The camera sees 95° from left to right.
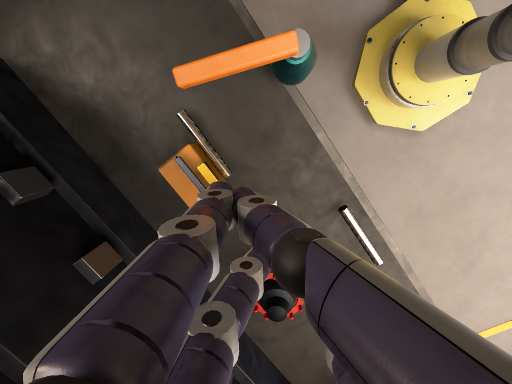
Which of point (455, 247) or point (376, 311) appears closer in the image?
point (376, 311)

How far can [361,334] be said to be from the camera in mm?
61

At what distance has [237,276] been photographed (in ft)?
0.556

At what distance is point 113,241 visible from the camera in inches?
18.76

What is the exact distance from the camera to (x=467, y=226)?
1.364m

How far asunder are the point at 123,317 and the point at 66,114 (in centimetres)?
61.9

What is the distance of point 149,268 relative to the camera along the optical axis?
0.082m

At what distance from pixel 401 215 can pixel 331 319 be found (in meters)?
1.558

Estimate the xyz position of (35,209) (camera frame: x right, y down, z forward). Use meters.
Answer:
(-0.381, 0.030, 0.403)

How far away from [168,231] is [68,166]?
49.7 centimetres

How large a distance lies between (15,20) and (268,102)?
0.527m

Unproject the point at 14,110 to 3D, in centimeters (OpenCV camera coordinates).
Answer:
(-45.7, -15.4, 44.1)

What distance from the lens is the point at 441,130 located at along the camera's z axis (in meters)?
1.225

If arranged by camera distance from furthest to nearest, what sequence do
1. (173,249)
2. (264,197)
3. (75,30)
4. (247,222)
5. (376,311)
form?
(75,30), (264,197), (247,222), (173,249), (376,311)

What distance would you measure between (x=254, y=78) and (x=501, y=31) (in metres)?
0.735

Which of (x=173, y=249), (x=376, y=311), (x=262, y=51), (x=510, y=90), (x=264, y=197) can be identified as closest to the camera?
(x=376, y=311)

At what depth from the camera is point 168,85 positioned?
1.549 feet

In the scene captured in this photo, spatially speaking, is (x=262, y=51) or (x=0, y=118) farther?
(x=0, y=118)

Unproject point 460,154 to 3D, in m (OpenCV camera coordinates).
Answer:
(1.098, -0.201, 1.251)

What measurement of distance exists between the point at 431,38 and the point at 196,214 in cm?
132.1

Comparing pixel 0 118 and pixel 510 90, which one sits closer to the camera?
pixel 0 118

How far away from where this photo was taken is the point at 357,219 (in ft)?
1.708

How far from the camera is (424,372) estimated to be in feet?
0.160
